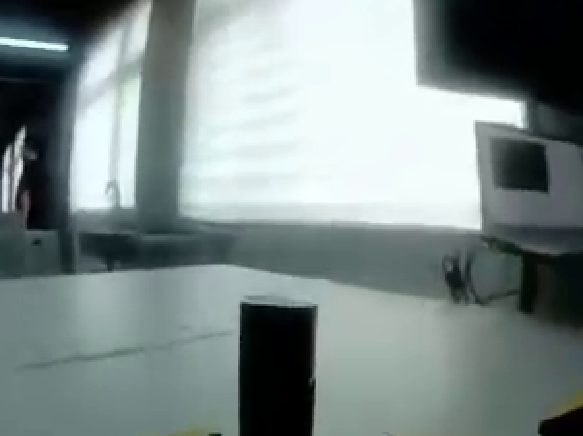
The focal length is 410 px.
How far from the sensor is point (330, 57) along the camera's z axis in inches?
60.20

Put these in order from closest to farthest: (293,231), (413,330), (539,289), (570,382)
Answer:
(570,382)
(413,330)
(539,289)
(293,231)

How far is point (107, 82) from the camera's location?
3.251 meters

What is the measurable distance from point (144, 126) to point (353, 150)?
1.734 metres

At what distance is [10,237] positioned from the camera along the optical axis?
42.39 inches

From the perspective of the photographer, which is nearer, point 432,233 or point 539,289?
point 539,289

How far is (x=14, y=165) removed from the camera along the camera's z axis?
3.901 meters

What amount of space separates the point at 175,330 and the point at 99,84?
354.4 cm

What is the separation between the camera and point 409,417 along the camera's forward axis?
294 mm

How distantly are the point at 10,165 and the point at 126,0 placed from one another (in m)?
2.294

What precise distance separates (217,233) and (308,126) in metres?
0.718

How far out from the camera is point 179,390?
337mm

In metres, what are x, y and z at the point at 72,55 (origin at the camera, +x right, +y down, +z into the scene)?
(-2.417, -1.905, 3.901)

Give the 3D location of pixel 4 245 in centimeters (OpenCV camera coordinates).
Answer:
(-89.7, 5.8, 106.1)

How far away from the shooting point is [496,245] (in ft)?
2.425

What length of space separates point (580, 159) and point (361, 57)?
2.815 ft

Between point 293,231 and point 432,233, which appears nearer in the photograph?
point 432,233

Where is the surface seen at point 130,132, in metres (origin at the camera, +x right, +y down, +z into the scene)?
(-1.155, -0.642, 2.786)

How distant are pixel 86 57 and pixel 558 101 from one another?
4.254 meters

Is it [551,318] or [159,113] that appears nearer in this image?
[551,318]

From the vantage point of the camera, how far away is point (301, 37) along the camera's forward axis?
5.406 feet

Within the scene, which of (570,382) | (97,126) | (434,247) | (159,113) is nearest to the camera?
(570,382)

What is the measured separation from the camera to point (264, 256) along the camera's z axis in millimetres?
1740
